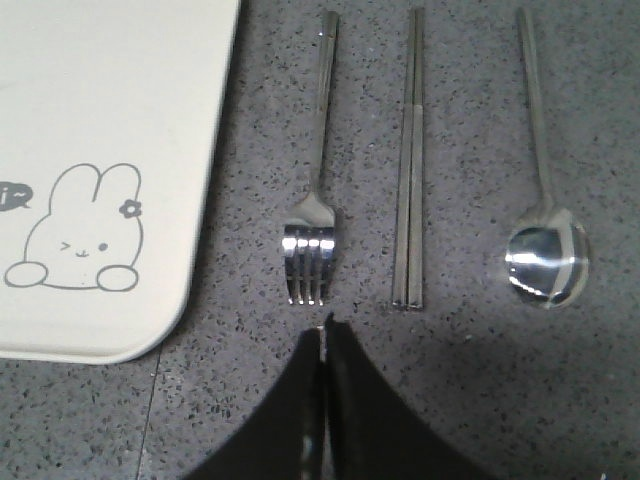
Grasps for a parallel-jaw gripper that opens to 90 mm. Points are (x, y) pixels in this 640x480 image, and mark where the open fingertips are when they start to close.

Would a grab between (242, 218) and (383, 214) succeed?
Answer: Yes

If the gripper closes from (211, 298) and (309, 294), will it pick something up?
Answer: No

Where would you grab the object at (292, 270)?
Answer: [[263, 249], [358, 245]]

